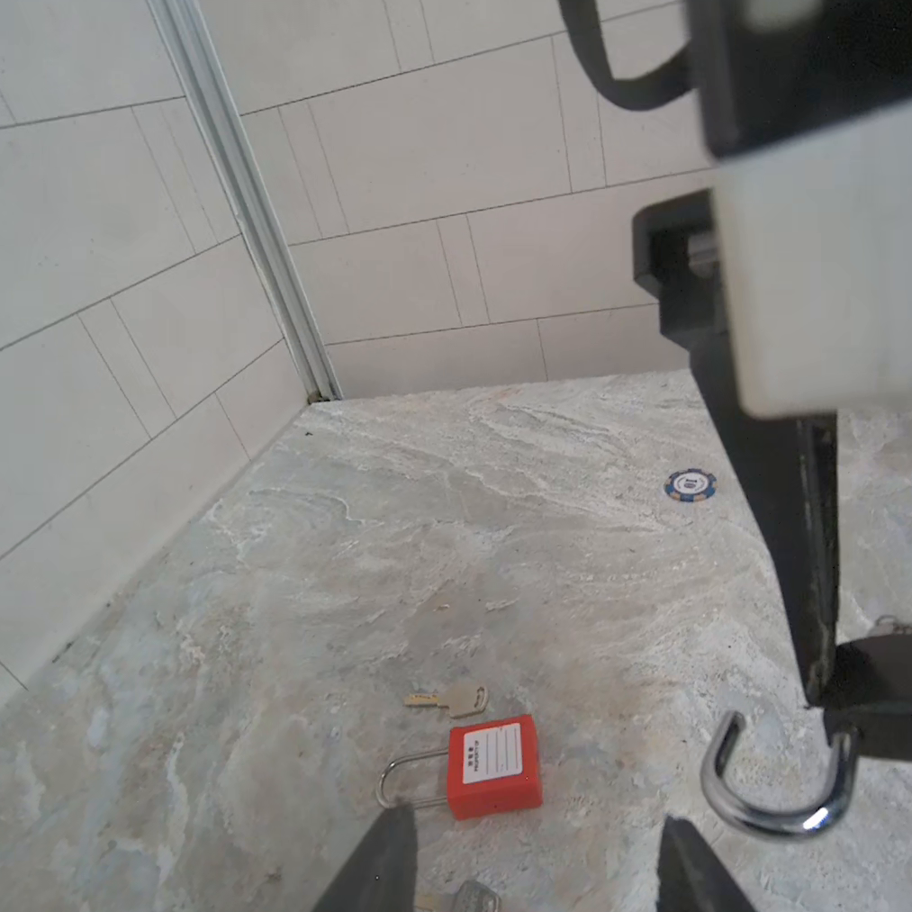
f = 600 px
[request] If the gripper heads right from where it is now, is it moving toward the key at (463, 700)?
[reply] no
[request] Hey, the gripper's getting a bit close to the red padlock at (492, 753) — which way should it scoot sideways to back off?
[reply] right
